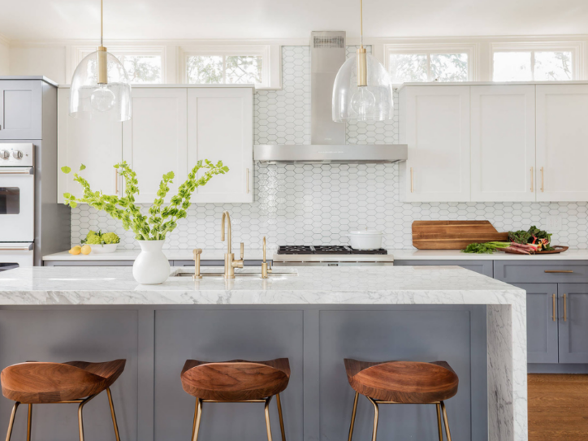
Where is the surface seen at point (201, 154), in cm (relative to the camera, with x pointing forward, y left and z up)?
(395, 76, 54)

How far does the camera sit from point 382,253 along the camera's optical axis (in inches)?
145

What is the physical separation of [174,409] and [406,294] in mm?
1157

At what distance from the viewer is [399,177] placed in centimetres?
422

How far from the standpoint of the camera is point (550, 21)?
3.86 meters

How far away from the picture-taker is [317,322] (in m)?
2.13

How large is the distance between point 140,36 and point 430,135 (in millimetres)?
2618

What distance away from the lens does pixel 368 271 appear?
7.75 ft

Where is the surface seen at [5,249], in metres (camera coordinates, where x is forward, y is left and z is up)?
(3.60, 2.13, -0.22)

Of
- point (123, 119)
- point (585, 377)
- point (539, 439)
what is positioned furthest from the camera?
point (585, 377)

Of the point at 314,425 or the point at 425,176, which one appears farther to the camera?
the point at 425,176

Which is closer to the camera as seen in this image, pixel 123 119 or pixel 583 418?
pixel 123 119

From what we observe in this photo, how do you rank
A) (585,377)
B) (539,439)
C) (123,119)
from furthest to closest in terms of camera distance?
(585,377)
(539,439)
(123,119)

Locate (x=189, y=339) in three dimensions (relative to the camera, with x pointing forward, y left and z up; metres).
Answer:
(2.14, 0.46, -0.52)

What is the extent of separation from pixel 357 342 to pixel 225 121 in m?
2.41

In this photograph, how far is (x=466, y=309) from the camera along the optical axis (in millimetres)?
2104

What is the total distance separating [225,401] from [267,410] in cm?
16

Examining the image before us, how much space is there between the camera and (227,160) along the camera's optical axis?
3.96 metres

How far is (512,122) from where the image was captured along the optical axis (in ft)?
12.7

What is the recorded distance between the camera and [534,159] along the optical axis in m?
3.88

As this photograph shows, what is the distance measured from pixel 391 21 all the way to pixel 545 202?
6.78 feet

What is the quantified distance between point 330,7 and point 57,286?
9.09 feet

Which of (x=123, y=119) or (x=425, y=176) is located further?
(x=425, y=176)
